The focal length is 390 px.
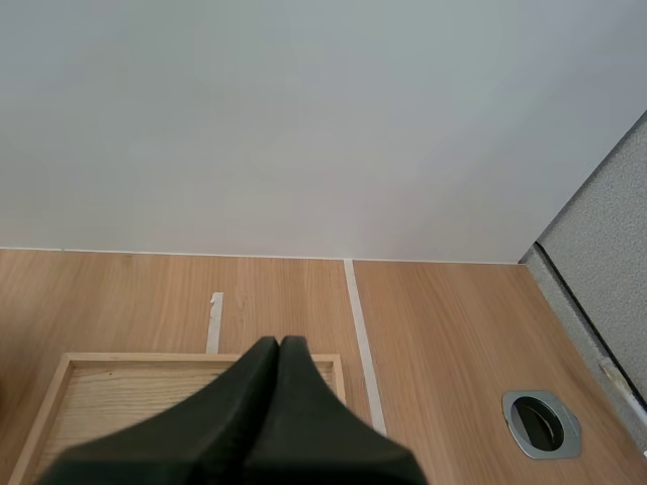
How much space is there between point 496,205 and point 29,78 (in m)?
0.483

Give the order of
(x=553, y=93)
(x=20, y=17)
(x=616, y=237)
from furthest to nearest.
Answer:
(x=616, y=237) > (x=553, y=93) > (x=20, y=17)

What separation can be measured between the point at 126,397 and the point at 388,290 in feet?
1.016

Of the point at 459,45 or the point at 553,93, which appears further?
the point at 553,93

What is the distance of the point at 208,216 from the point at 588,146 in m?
0.424

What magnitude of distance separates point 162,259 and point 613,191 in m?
0.528

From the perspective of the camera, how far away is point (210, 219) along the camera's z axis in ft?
1.480

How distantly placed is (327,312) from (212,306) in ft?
0.429

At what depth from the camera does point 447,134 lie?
1.280 ft

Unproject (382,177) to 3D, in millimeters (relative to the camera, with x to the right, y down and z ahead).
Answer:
(62, -75, 426)

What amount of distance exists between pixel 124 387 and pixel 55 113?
251mm

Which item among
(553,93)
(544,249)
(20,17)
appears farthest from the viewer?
(544,249)

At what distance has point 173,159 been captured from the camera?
15.11 inches

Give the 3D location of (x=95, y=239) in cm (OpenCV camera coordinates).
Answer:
(-27.2, -0.8, 45.9)

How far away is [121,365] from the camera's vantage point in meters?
0.365

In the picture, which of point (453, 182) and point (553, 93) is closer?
point (553, 93)

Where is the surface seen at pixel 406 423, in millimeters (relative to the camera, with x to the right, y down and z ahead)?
(79, 174, 383)

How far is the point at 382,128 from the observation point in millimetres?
378

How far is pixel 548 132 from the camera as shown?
0.400 m

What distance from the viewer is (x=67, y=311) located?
0.411m

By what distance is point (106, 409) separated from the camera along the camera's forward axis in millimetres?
342

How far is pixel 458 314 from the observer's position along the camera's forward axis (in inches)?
19.21

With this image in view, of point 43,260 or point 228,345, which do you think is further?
point 43,260
